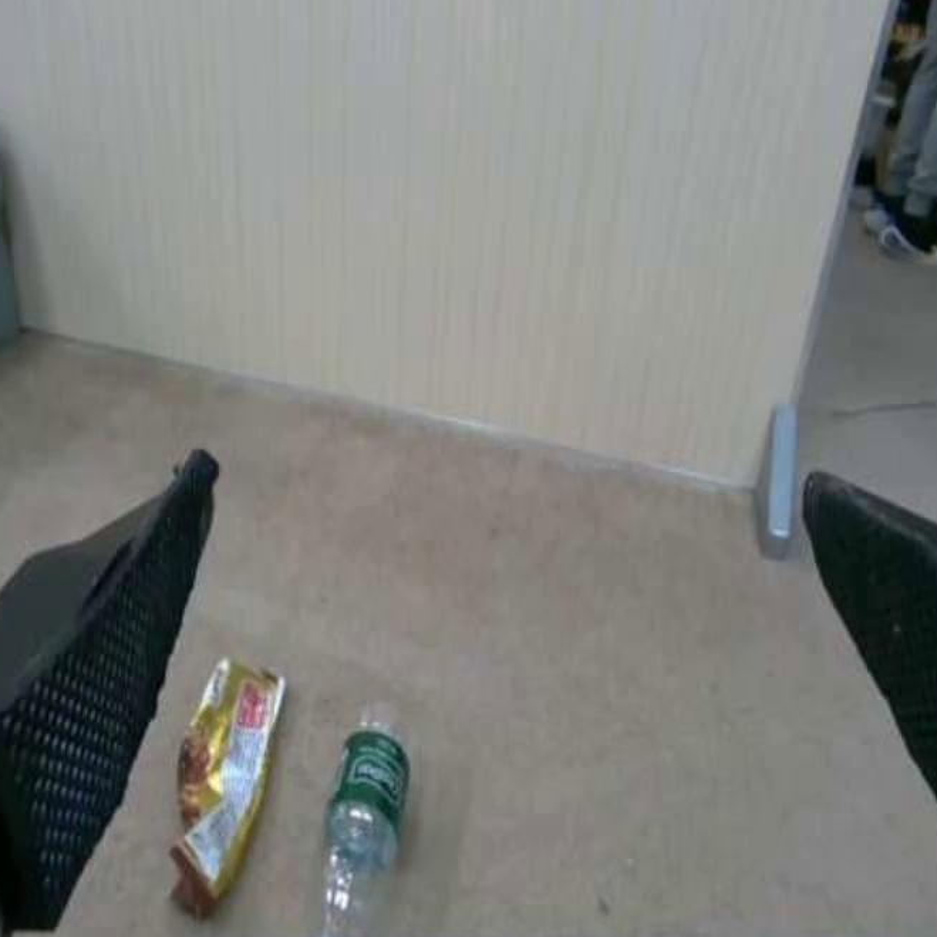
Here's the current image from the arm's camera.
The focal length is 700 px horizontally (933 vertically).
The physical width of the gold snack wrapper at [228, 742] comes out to 2.8 inches.
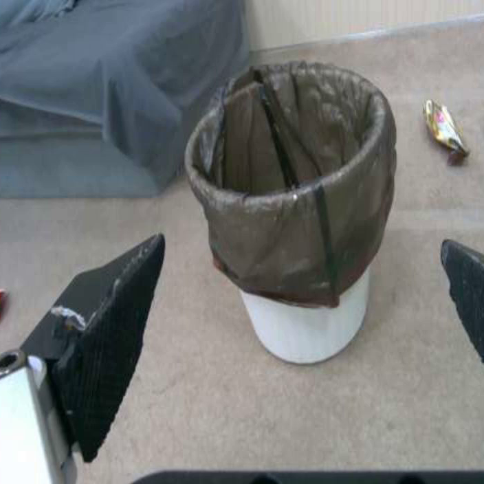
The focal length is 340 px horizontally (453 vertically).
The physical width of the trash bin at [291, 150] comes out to 9.2 inches.
